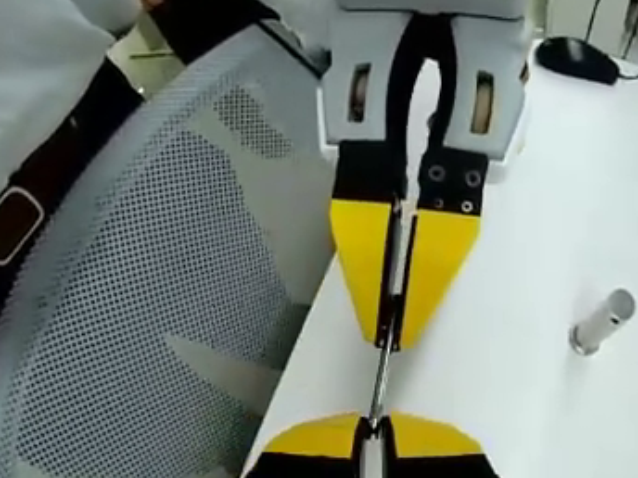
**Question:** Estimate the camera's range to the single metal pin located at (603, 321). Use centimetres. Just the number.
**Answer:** 18.1

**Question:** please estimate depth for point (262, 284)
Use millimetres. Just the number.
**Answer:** 298

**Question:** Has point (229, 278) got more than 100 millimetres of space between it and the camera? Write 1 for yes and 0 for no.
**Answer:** 1

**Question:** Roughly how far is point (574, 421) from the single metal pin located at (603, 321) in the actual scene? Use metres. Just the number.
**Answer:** 0.072

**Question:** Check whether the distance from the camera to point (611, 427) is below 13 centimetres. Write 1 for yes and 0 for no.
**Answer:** 0

